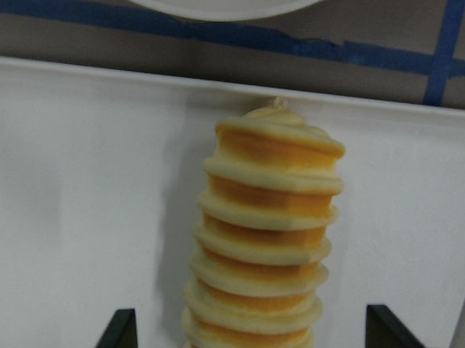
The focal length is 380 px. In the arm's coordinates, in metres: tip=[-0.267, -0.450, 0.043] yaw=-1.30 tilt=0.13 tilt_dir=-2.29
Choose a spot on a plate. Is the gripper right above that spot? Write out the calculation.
Plate: at (208, 2)
Spot straight below the gripper: (245, 304)
Offset right in the picture: about -0.013 m
Offset up in the picture: about 0.128 m
Picture right, in the arm's axes = (cos(yaw), sin(yaw)) = (cos(-1.30), sin(-1.30)) = (0.267, -0.964)
Picture up, in the arm's axes = (-sin(yaw), cos(yaw)) = (0.964, 0.267)
Move = offset right * picture right + offset up * picture up = -0.013 * (0.267, -0.964) + 0.128 * (0.964, 0.267) = (0.120, 0.047) m
New position = tip + move = (-0.267, -0.450) + (0.120, 0.047) = (-0.147, -0.403) m
Length of the move = sqrt(0.120^2 + 0.047^2) = 0.129 m
Lined up (within 0.02 m)? 0.129 >= 0.02, so no
